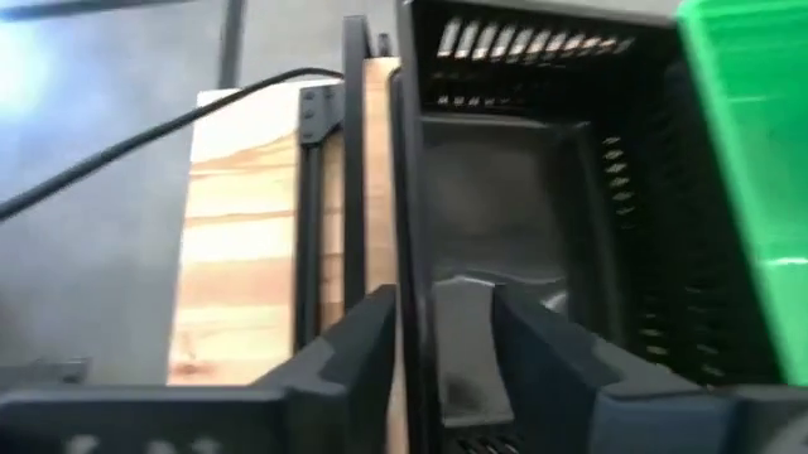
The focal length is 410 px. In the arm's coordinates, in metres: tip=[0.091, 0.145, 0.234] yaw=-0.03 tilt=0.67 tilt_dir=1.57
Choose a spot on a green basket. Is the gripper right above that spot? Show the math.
Green basket: pixel (745, 35)
Going straight down, the gripper lands at: (427, 345)
Gap right in the picture ≈ 0.142 m
Gap up in the picture ≈ 0.127 m
Picture right, in the arm's axes = (cos(yaw), sin(yaw)) = (cos(-0.03), sin(-0.03)) = (1.000, -0.030)
Picture up, in the arm's axes = (-sin(yaw), cos(yaw)) = (0.030, 1.000)
Move = gap right · picture right + gap up · picture up = 0.142 · (1.000, -0.030) + 0.127 · (0.030, 1.000) = (0.146, 0.123) m
Goal = tip + move = (0.091, 0.145) + (0.146, 0.123) = (0.237, 0.268) m
Distance to move = √(0.146² + 0.123²) = 0.191 m
Lined up (within 0.02 m)? 0.191 ≥ 0.02, so no
